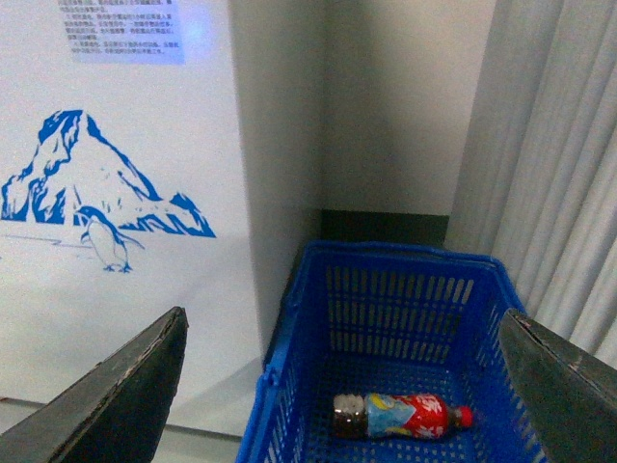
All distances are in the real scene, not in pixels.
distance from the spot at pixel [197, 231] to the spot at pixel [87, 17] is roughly 190 mm
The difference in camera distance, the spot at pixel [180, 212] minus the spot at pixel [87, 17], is 81 mm.
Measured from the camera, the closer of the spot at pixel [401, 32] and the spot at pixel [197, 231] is the spot at pixel [197, 231].
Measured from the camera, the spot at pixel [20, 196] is 376 mm away.
